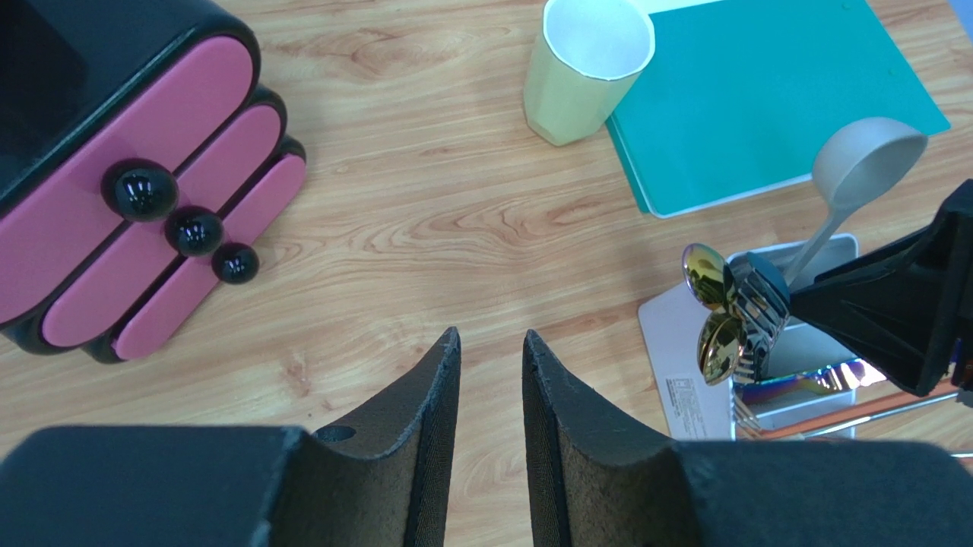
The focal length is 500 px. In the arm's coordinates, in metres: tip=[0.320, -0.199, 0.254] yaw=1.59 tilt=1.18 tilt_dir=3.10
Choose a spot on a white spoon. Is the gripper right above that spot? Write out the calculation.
White spoon: pixel (869, 153)
Spot straight below the gripper: (450, 396)
Gap right in the picture ≈ 0.181 m
Gap up in the picture ≈ 0.100 m
Picture right, in the arm's axes = (cos(yaw), sin(yaw)) = (cos(1.59), sin(1.59)) = (-0.019, 1.000)
Picture up, in the arm's axes = (-sin(yaw), cos(yaw)) = (-1.000, -0.019)
Move = gap right * picture right + gap up * picture up = 0.181 * (-0.019, 1.000) + 0.100 * (-1.000, -0.019) = (-0.103, 0.179) m
Target = tip + move = (0.320, -0.199) + (-0.103, 0.179) = (0.217, -0.020) m
Length of the move = sqrt((-0.103)^2 + 0.179^2) = 0.207 m
Lined up (within 0.02 m)? 0.207 >= 0.02, so no
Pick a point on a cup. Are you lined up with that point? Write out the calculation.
Cup: pixel (593, 54)
Spot straight below the gripper: (450, 396)
Gap right in the picture ≈ 0.106 m
Gap up in the picture ≈ 0.274 m
Picture right, in the arm's axes = (cos(yaw), sin(yaw)) = (cos(1.59), sin(1.59)) = (-0.019, 1.000)
Picture up, in the arm's axes = (-sin(yaw), cos(yaw)) = (-1.000, -0.019)
Move = gap right * picture right + gap up * picture up = 0.106 * (-0.019, 1.000) + 0.274 * (-1.000, -0.019) = (-0.276, 0.101) m
Target = tip + move = (0.320, -0.199) + (-0.276, 0.101) = (0.044, -0.098) m
Length of the move = sqrt((-0.276)^2 + 0.101^2) = 0.294 m
Lined up (within 0.02 m)? 0.294 >= 0.02, so no
